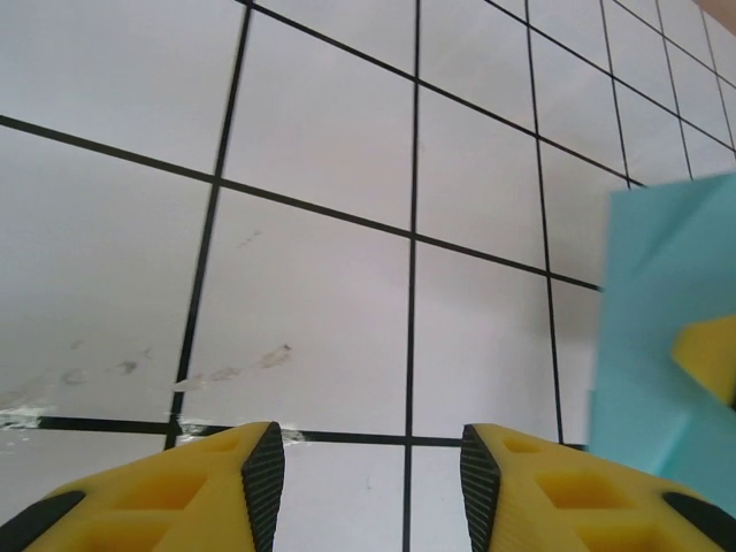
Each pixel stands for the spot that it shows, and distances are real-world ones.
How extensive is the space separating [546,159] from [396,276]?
160 millimetres

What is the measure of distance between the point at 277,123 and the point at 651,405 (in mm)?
206

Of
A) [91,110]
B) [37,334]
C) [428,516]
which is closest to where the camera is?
[37,334]

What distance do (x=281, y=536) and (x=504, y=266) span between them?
0.178 m

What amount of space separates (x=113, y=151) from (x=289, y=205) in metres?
0.072

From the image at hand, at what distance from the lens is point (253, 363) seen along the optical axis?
180mm

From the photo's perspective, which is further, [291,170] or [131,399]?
[291,170]

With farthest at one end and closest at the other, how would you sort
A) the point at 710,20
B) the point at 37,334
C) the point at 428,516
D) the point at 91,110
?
the point at 710,20
the point at 428,516
the point at 91,110
the point at 37,334

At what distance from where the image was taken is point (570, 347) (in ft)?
0.890

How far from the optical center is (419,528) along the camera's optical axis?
19.5 cm

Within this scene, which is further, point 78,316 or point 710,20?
point 710,20

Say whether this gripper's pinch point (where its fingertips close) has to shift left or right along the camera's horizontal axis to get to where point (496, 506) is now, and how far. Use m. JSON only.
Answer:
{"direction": "right", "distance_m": 0.019}

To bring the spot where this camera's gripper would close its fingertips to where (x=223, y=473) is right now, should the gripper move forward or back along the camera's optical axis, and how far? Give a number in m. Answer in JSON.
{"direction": "back", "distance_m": 0.025}

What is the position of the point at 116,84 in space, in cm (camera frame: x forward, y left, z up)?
(18.2, 10.1, 7.8)

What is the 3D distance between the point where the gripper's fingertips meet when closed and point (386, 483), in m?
0.113

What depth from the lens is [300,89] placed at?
22.5 centimetres

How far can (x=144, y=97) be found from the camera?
0.186m

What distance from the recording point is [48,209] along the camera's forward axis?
159mm

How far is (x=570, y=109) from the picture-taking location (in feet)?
1.114

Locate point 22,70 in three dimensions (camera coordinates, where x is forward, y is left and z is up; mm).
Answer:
(167, 127, 77)

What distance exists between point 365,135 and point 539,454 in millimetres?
195

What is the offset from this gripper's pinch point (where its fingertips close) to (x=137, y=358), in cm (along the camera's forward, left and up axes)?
(6.7, 8.3, 0.6)

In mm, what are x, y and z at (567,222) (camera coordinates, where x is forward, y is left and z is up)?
(301, -134, 37)

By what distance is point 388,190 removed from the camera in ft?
0.771

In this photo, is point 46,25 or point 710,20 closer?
point 46,25

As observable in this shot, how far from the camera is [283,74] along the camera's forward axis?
222mm
